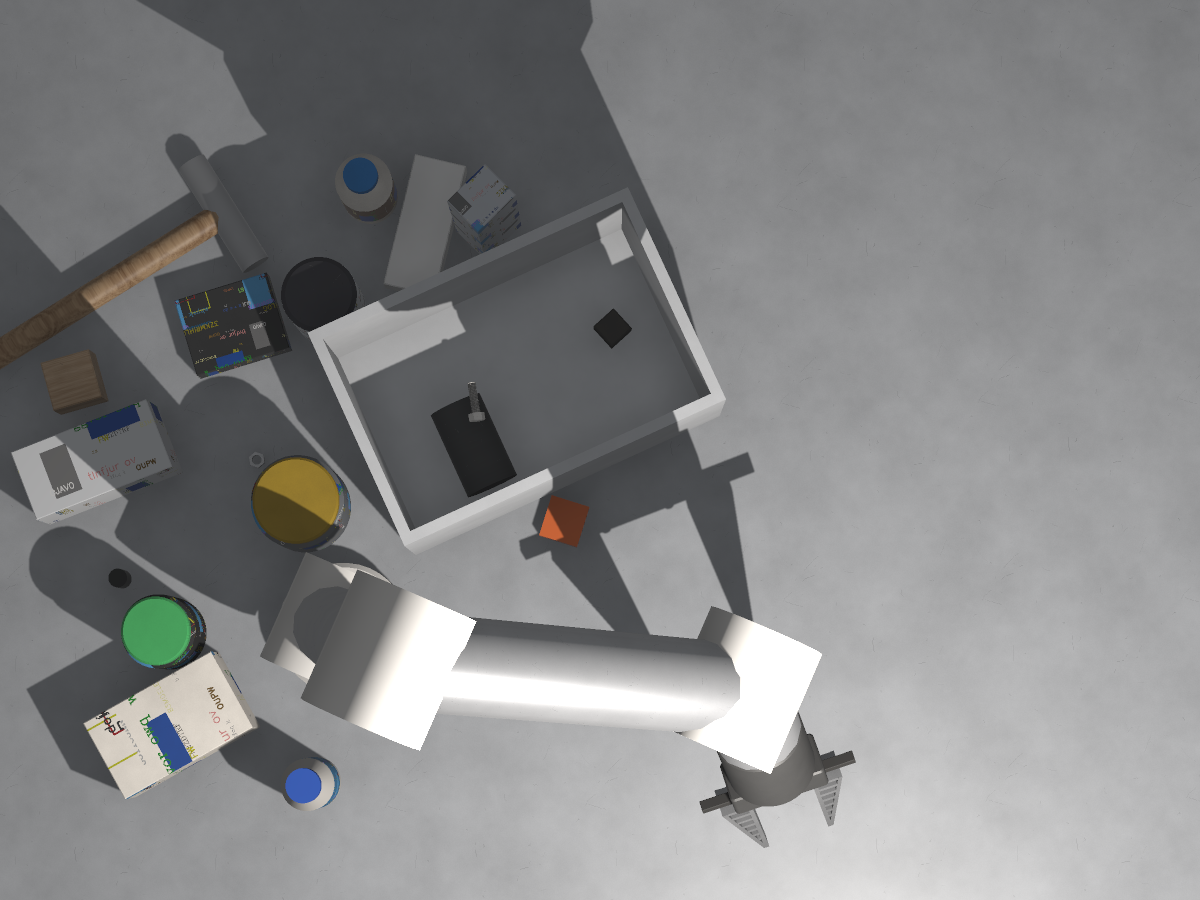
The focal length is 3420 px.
How far is the surface at (x=578, y=349) from where the picture was taken? Around 3.07 meters
I want to know how far the surface at (x=1095, y=597) is from the camera. Around 3.06 meters
What distance separates the can at (x=319, y=293) from the camera? Around 2.96 meters
